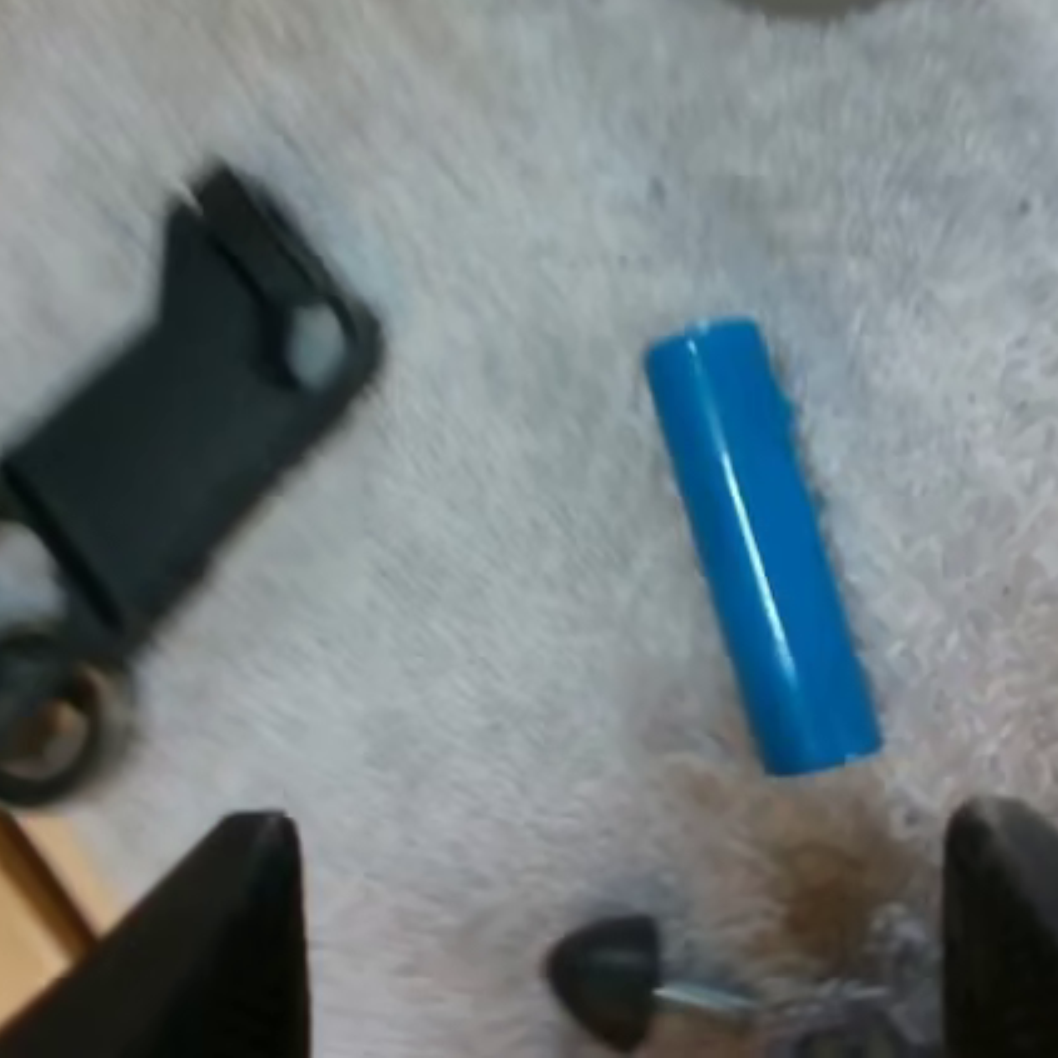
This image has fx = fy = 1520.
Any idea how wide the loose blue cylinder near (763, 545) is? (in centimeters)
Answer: 1.7 cm
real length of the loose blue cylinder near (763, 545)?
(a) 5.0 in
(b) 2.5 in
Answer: b
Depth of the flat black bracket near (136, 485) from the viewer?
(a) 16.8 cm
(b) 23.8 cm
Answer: b
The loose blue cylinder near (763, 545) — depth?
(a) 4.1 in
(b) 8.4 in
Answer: b
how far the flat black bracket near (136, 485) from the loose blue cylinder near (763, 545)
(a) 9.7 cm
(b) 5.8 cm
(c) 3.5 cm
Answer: a
